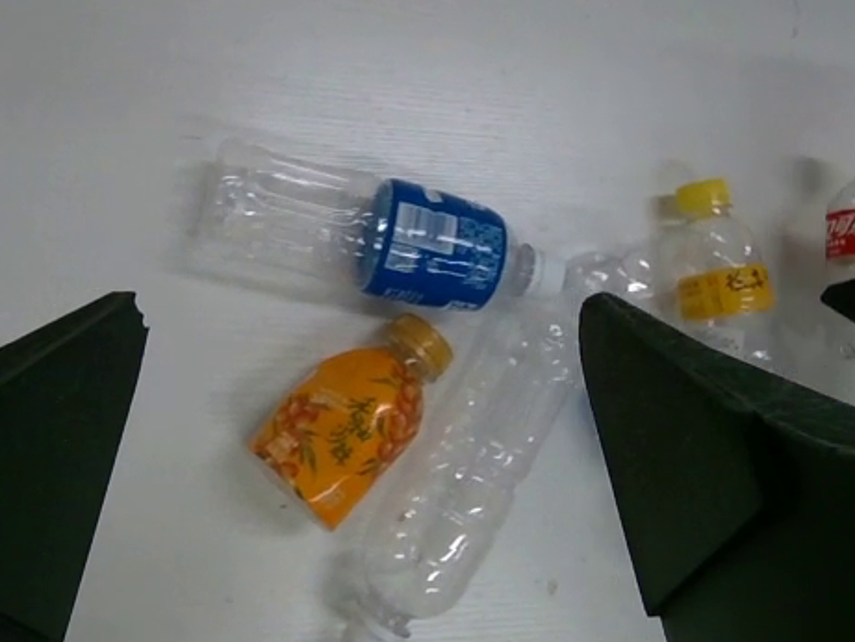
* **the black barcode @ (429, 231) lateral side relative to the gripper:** Right.
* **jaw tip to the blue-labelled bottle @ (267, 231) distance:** 28 cm.
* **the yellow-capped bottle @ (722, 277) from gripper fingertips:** 37 cm.
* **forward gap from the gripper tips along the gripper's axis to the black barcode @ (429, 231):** 16 cm.
